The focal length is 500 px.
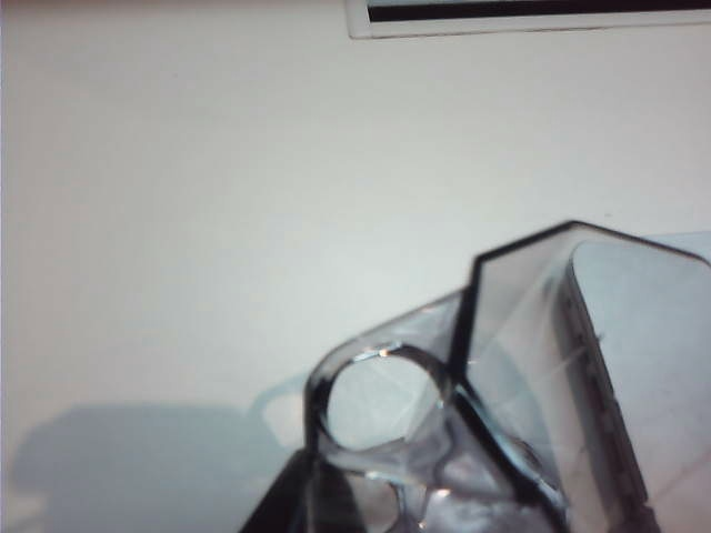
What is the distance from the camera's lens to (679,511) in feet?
0.544

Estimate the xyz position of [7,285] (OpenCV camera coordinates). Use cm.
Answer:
(-16.0, 0.8, 22.7)

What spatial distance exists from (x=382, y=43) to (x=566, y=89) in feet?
0.377

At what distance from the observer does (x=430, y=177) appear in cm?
26.4

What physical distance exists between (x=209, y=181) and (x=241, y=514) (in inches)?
6.22

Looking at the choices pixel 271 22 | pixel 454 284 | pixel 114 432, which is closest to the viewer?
pixel 114 432

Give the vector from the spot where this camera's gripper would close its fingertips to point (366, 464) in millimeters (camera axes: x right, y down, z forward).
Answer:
(10, 34, 90)

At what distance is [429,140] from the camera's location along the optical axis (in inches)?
10.90

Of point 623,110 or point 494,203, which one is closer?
point 494,203

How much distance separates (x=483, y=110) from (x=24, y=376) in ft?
0.854

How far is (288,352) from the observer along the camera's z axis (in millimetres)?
213

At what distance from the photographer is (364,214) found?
25.0 cm

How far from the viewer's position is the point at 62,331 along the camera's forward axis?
0.217m

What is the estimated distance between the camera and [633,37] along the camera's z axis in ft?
1.073

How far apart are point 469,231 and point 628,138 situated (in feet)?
0.374

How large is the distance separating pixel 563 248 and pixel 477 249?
42 millimetres

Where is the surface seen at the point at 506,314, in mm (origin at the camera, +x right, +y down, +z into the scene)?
(62, 21, 222)

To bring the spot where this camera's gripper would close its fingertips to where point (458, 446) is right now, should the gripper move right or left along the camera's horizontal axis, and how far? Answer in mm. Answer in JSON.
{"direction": "right", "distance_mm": 44}

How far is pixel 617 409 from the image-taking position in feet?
0.602

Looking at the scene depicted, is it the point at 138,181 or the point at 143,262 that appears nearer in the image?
the point at 143,262

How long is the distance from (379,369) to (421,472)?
4.2 centimetres

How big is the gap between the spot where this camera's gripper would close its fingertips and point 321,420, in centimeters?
10.3

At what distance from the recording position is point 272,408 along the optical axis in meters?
0.201

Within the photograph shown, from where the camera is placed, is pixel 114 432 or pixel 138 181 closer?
pixel 114 432

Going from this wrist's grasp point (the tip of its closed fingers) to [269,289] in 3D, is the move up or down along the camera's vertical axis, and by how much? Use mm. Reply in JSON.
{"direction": "up", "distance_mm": 28}

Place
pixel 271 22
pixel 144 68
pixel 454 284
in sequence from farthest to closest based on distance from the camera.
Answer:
pixel 271 22, pixel 144 68, pixel 454 284

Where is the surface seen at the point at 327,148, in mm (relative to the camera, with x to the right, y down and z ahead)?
(-20, -65, 273)
